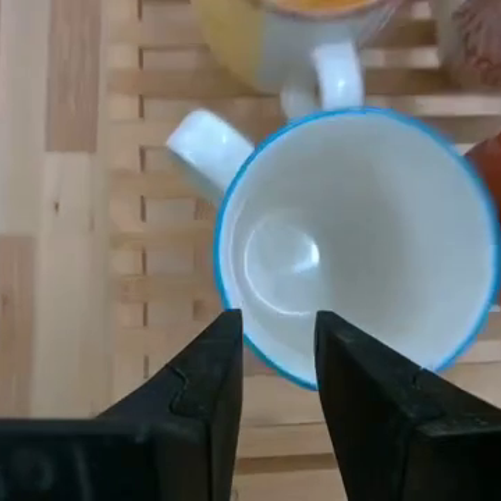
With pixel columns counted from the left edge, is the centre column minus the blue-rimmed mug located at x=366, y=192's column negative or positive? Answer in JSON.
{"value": "negative"}
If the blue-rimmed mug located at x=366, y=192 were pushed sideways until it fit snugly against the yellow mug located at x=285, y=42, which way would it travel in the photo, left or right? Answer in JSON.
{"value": "left"}
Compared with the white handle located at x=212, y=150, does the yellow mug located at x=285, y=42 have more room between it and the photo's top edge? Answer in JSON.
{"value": "no"}
